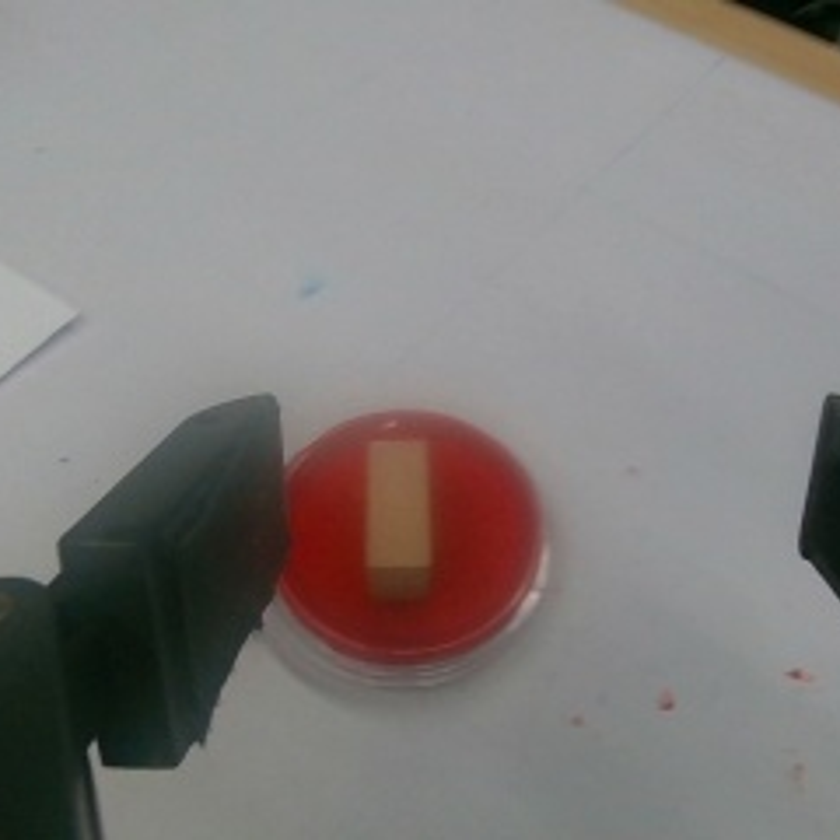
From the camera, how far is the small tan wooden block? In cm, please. 18.1
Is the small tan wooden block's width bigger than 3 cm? no
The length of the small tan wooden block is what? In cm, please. 3.9
